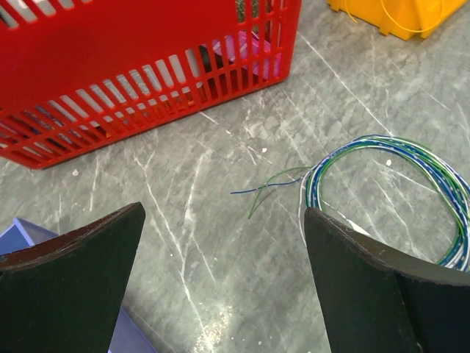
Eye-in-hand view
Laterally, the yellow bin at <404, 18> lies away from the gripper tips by 22.5 centimeters to the right.
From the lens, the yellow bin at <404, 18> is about 37.3 centimeters away.
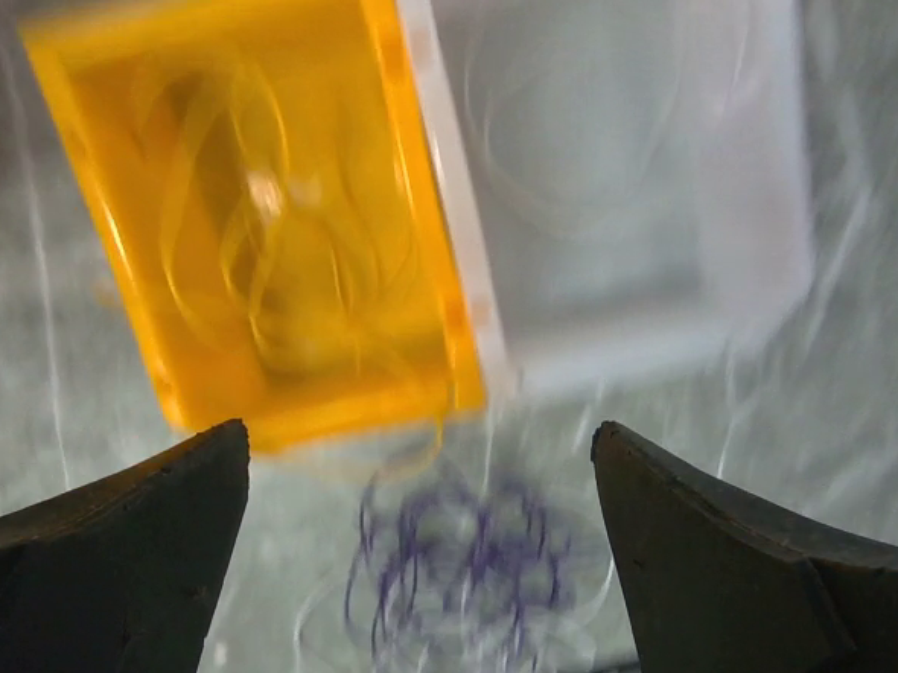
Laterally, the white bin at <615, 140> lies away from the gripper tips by 8.2 centimeters to the right.
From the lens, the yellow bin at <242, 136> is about 26.7 centimeters away.
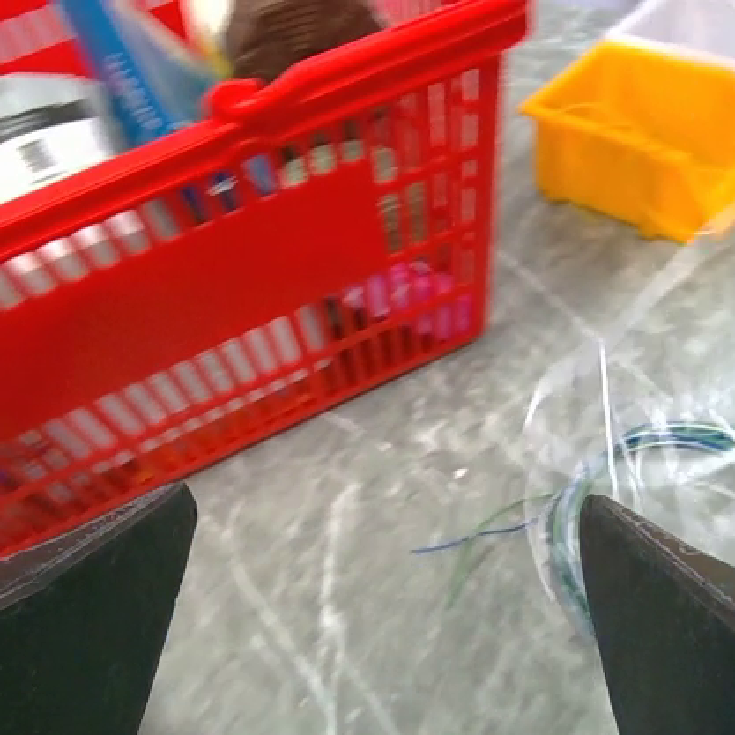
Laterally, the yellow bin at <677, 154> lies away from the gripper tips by 18.6 centimeters to the right.
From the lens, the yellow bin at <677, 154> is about 47.4 centimeters away.
